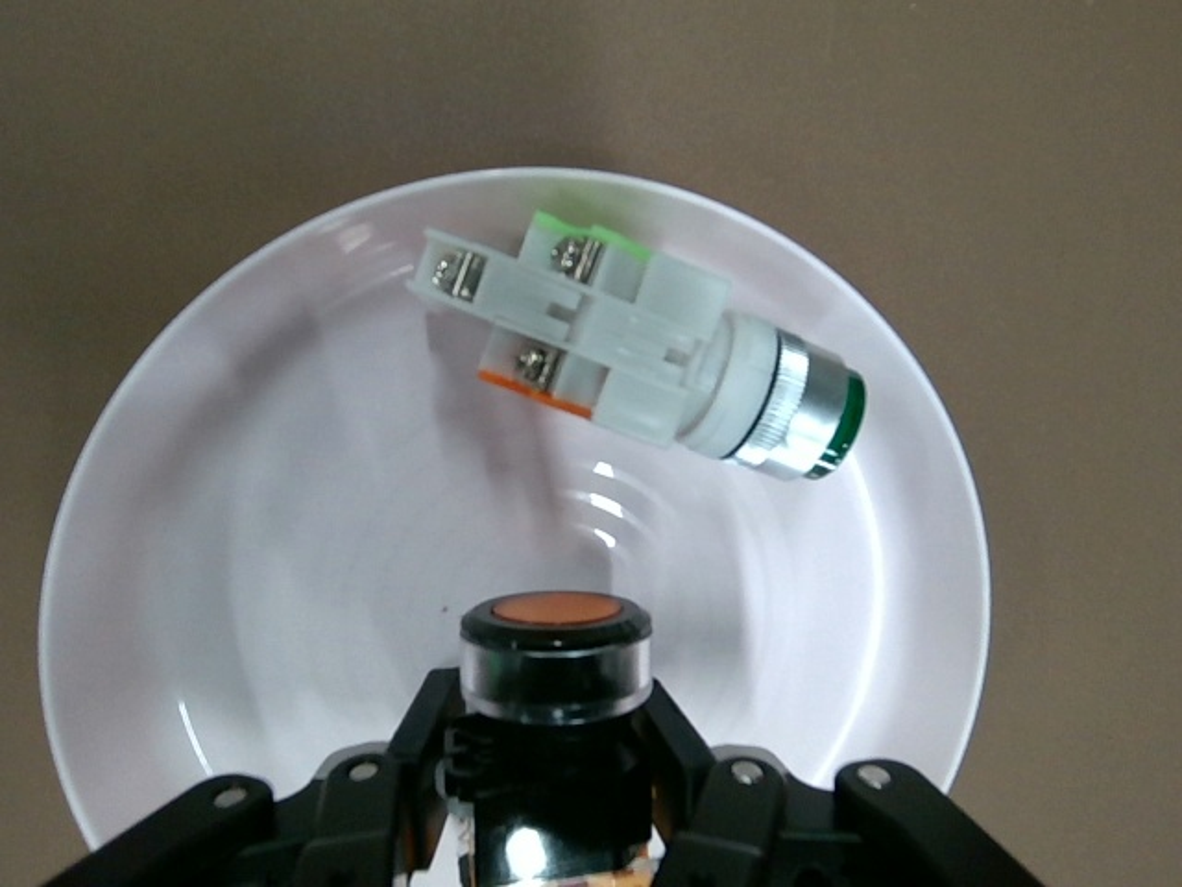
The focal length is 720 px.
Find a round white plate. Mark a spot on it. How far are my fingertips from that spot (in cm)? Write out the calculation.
Where the fingertips would meet: at (548, 706), depth: about 16.4 cm
Round white plate: at (301, 488), depth: about 14.2 cm
Ahead = object depth - fingertip depth = 14.2 - 16.4 = -2.2 cm
Right of the fingertips: about -4.8 cm
Down from the fingertips: about -5.1 cm
Distance = sqrt(ahead^2 + right^2 + down^2) = sqrt((-2.2)^2 + (-4.8)^2 + (-5.1)^2) = 7.3 cm
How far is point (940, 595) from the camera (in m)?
0.156
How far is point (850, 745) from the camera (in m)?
0.163
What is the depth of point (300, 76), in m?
0.136
